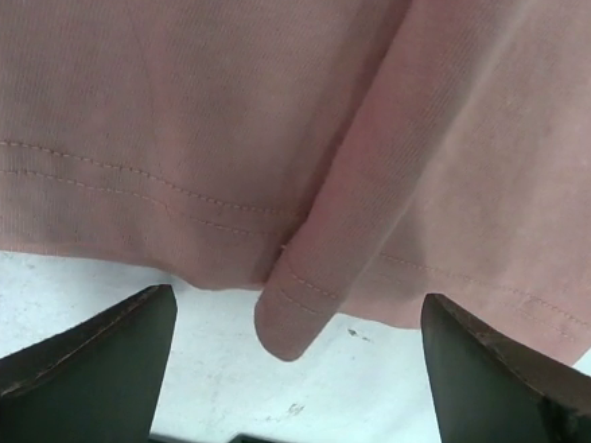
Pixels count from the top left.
The depth of the spot at pixel (361, 329) exceeds that of the spot at pixel (195, 61) by 0.072 m.
The spot at pixel (582, 138) lies at roughly 0.132 m from the camera.
In terms of distance to the camera, between the spot at pixel (418, 361) and the spot at pixel (46, 317) the larger belongs to the spot at pixel (418, 361).
The spot at pixel (373, 330) and the spot at pixel (84, 333) differ in depth, and the closer of them is the spot at pixel (84, 333).
